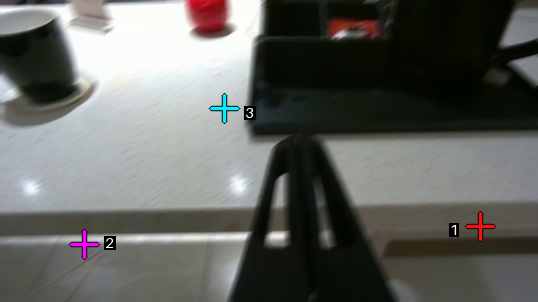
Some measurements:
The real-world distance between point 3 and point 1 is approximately 29 cm.
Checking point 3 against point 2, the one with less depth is point 3.
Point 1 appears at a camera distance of 30 cm.
